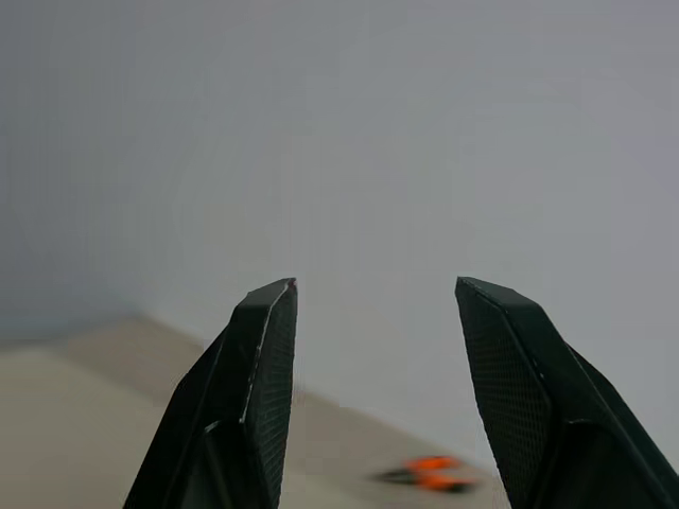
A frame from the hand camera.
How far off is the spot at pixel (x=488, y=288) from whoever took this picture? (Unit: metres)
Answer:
0.088 m
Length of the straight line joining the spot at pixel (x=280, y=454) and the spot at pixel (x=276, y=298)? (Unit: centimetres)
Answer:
2.9 cm
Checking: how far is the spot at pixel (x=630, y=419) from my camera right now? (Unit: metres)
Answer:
0.061 m
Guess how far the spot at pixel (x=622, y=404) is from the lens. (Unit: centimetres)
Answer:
6.2 cm
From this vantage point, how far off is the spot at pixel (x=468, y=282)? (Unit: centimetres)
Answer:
9.6 cm
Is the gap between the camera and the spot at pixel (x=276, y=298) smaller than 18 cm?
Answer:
yes
